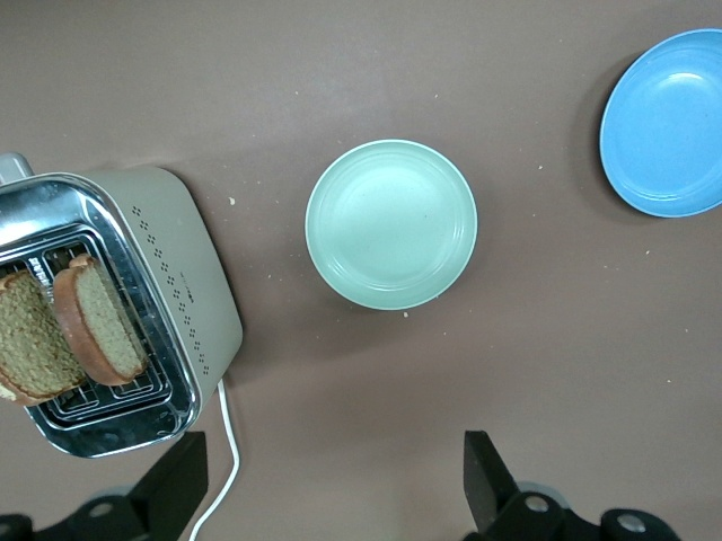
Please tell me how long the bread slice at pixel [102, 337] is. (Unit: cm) 10 cm
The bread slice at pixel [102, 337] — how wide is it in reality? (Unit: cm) 5 cm
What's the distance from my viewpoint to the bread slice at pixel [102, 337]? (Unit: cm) 33 cm
